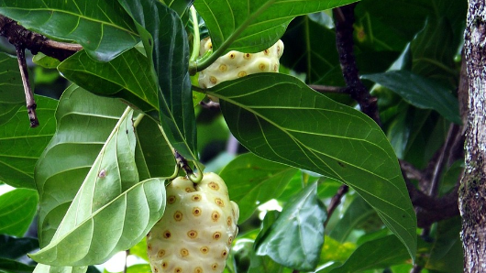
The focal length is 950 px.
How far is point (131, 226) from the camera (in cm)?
61.4
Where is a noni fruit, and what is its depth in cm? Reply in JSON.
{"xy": [192, 240], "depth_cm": 66.5}
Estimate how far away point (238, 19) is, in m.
0.630
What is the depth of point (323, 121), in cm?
63.9
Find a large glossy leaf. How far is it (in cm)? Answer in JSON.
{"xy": [320, 141], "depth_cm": 64.5}
